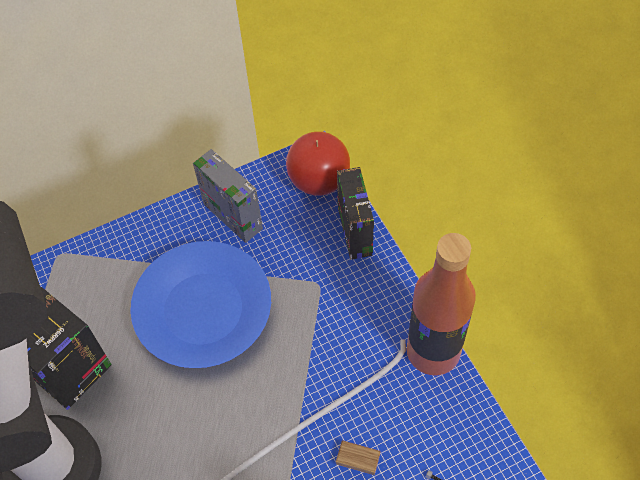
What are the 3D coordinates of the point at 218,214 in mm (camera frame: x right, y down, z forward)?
(-122, -31, 1080)

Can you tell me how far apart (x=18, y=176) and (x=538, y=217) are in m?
0.981

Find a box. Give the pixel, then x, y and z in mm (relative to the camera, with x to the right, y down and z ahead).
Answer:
[65,354], at (-256, 115, 902)

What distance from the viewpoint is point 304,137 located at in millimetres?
1067

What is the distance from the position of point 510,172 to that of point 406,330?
91.1cm

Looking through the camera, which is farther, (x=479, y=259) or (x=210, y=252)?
(x=479, y=259)

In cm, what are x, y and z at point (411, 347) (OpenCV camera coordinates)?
(9.8, 11.5, 96.0)

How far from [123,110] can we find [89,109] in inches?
2.30

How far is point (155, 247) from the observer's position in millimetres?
1074

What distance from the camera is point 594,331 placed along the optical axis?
1656 millimetres

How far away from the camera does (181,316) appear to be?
1021 mm

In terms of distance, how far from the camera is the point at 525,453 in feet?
3.069

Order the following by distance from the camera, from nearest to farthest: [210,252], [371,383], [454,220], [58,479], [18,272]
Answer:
1. [18,272]
2. [58,479]
3. [371,383]
4. [210,252]
5. [454,220]

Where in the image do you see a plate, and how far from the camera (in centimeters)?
(200,304), 102.8 centimeters

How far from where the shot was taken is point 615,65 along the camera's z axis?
1.970 m

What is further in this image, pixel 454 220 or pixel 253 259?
pixel 454 220

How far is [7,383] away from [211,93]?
879 mm

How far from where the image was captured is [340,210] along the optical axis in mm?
1065

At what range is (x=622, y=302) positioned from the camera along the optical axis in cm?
168.4
